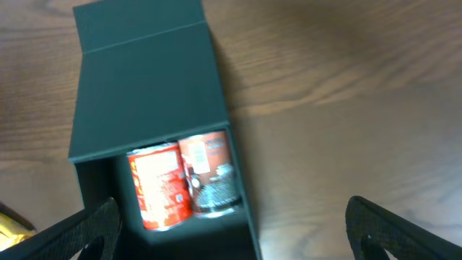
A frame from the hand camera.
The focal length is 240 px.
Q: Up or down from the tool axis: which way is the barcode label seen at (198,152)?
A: Down
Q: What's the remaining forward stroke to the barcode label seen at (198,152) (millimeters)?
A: 176 mm
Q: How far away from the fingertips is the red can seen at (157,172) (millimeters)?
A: 214 mm
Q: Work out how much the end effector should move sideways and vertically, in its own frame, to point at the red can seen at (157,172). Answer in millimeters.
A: Left by 89 mm, then down by 97 mm
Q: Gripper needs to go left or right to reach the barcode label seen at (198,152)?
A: Left
